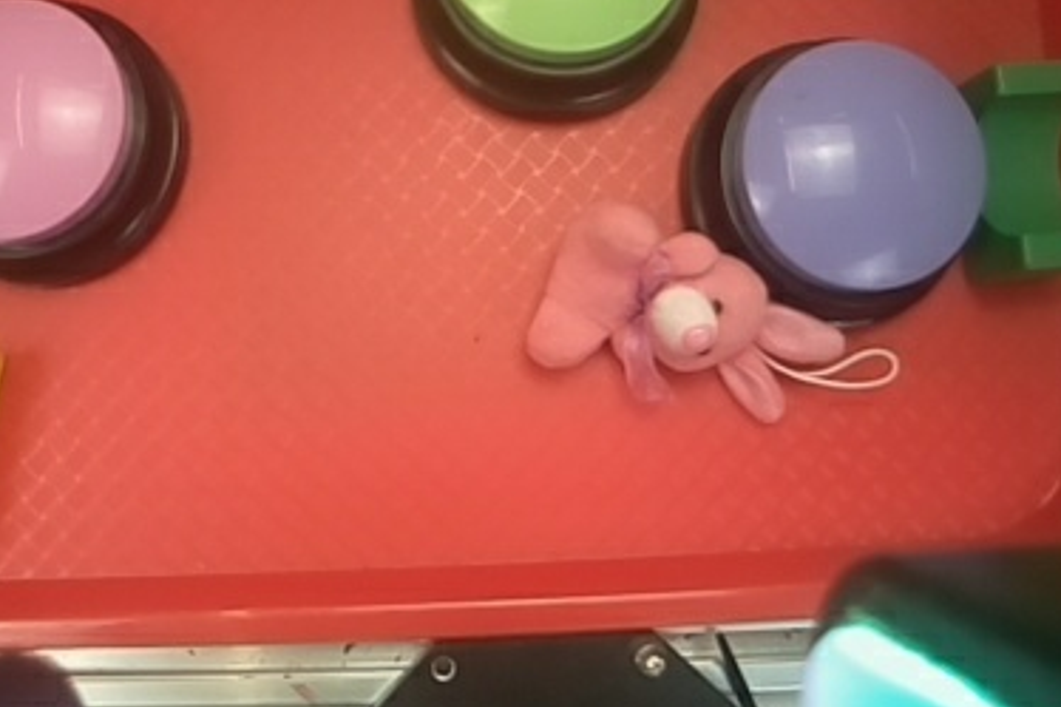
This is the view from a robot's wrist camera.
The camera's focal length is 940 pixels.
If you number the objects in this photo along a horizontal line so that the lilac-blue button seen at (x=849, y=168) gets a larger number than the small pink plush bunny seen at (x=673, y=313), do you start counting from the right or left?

left

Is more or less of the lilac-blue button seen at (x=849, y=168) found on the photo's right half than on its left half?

more

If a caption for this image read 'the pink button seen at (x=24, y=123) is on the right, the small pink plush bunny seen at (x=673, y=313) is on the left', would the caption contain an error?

yes

